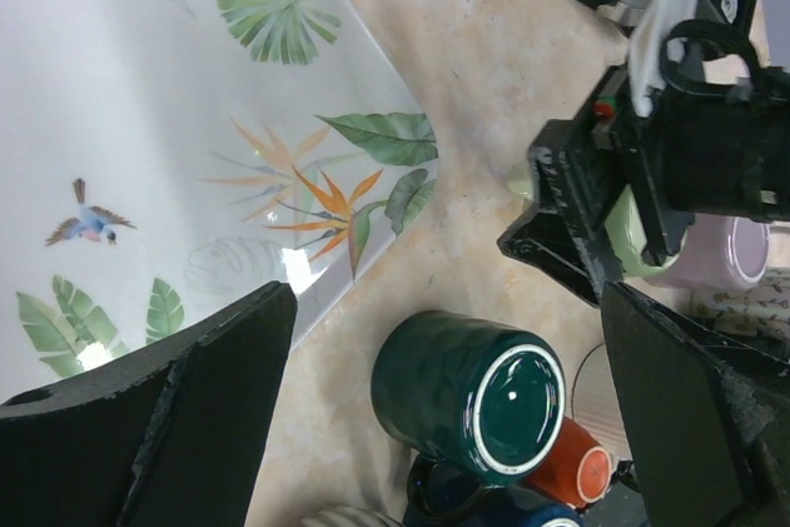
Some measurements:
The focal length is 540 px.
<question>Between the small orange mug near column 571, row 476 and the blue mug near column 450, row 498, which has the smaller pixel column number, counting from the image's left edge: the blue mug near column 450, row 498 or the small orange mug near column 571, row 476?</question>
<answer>The blue mug</answer>
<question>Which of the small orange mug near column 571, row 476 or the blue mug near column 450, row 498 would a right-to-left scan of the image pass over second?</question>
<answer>The blue mug</answer>
